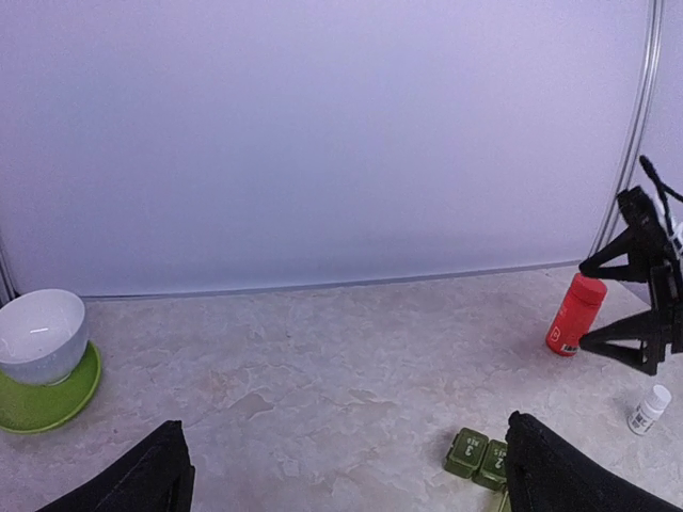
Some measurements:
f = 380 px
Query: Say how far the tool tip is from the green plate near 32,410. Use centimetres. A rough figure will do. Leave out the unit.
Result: 36
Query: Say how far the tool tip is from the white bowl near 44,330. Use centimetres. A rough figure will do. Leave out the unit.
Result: 40
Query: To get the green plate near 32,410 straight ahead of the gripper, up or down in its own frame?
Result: down
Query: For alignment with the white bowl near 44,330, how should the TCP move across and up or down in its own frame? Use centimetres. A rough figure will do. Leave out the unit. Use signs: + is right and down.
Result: [-33, 13]
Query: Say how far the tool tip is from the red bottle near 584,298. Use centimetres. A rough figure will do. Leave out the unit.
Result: 44
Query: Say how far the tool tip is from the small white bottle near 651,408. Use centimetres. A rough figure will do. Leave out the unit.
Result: 43
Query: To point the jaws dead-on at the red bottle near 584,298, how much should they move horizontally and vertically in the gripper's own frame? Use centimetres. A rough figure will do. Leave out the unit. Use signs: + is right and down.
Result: [31, 14]
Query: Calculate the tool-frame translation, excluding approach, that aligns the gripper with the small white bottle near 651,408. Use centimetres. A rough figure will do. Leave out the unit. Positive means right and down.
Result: [35, 20]
